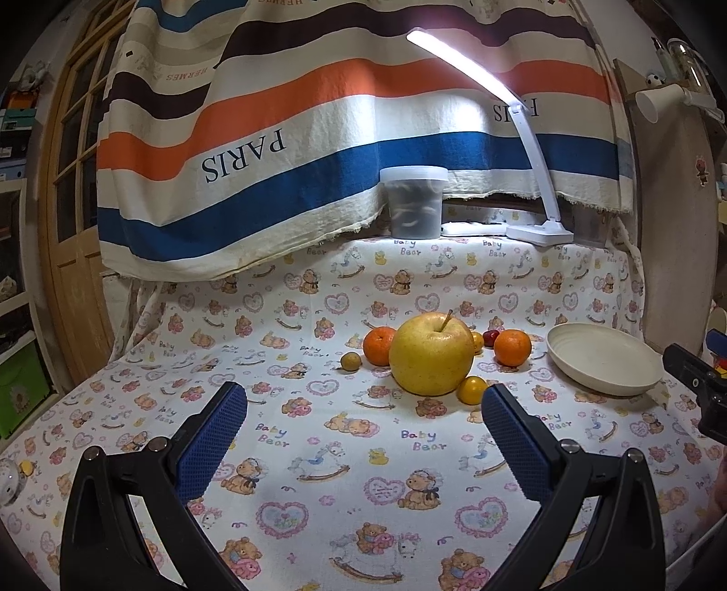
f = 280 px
distance from camera to the large yellow apple @ x=430, y=353 ... 25 centimetres
distance from camera to the small yellow fruit @ x=471, y=390 ... 25 centimetres
distance from camera to the surface at x=141, y=370 ... 33 centimetres
distance from camera to the surface at x=466, y=421 ... 23 centimetres
distance from camera to the surface at x=522, y=270 ... 38 centimetres
distance from camera to the surface at x=569, y=394 ... 24 centimetres
Euclidean the surface at x=226, y=235–the large yellow apple @ x=430, y=353 ... 30 centimetres
